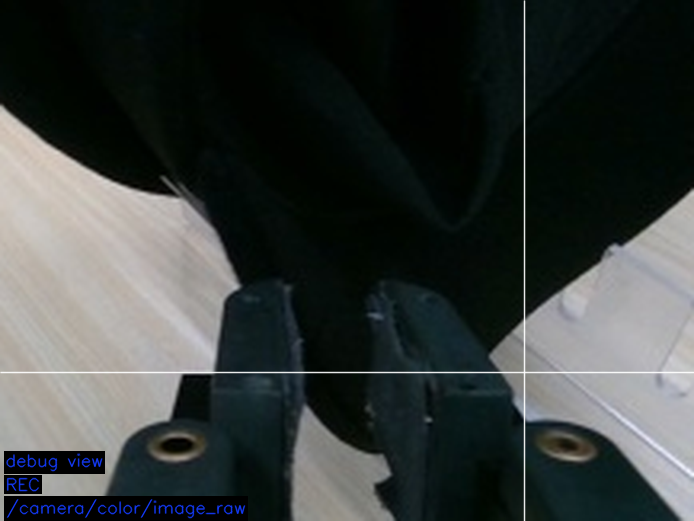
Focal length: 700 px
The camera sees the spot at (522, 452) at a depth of 3 inches.
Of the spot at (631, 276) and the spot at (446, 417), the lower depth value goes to the spot at (446, 417).
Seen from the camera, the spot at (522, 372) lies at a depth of 11 inches.
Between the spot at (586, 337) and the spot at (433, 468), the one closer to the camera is the spot at (433, 468).
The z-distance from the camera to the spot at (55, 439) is 9 inches.
